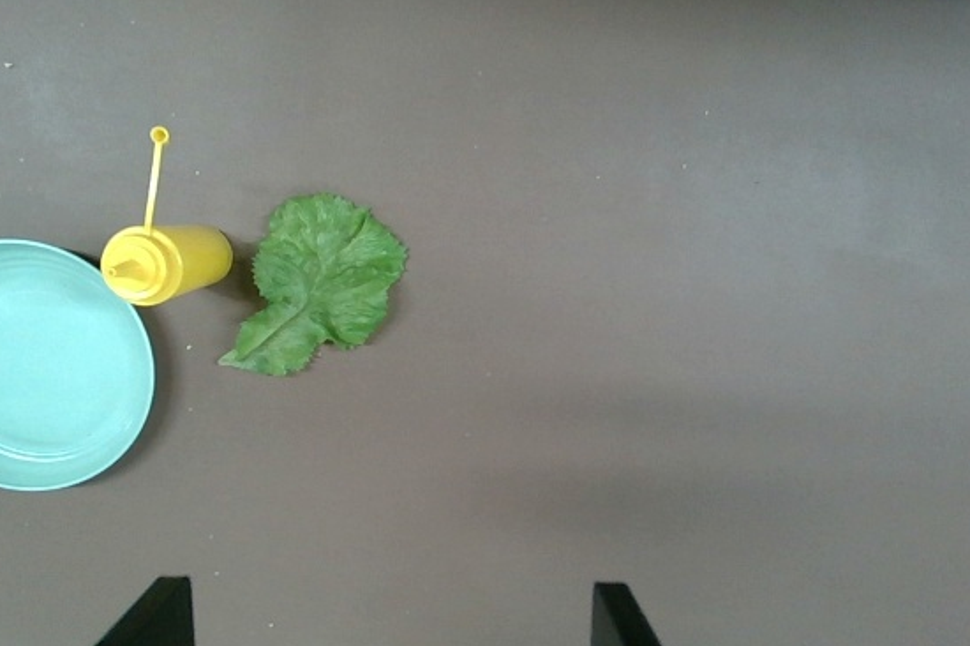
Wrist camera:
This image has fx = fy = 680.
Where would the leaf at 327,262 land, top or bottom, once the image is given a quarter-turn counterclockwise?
Bottom
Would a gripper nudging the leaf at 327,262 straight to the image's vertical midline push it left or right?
Right
